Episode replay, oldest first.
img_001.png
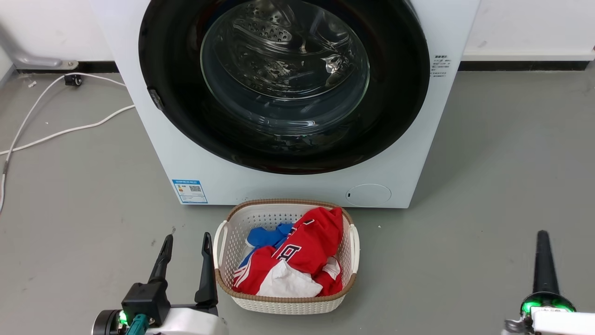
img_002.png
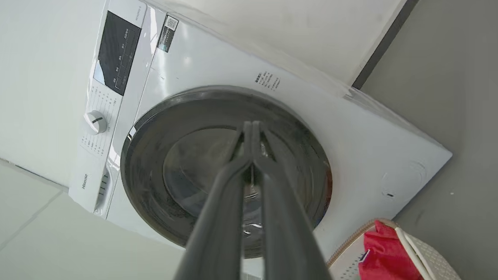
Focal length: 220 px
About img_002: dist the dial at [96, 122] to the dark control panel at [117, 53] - 17.1 centimetres
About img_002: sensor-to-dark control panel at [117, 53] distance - 45.7 centimetres
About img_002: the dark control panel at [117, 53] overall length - 15.1 centimetres
